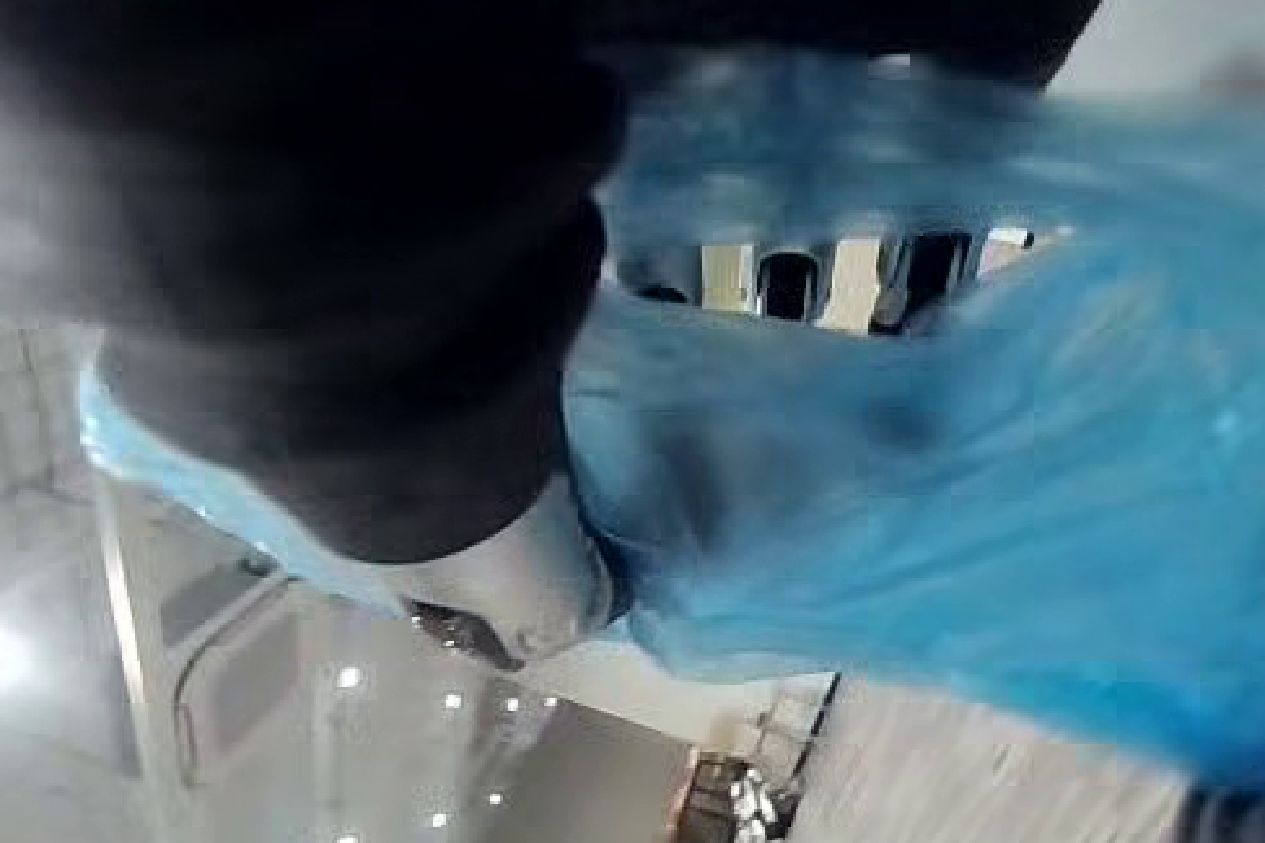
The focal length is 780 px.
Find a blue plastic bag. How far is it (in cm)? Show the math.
Position in the image: (1183, 504)
Opposite edges: (1040, 718), (1075, 110)
Span in pixels = √((1075 - 1040)² + (718 - 110)²) = 609 px
True span ≈ 10.2 cm
Distance from the camera = focal length × true span / span in pixels = 780 × 10.2 / 609 = 13.1 cm
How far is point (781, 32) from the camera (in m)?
0.107
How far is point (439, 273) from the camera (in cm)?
6.2
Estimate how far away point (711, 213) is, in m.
0.128
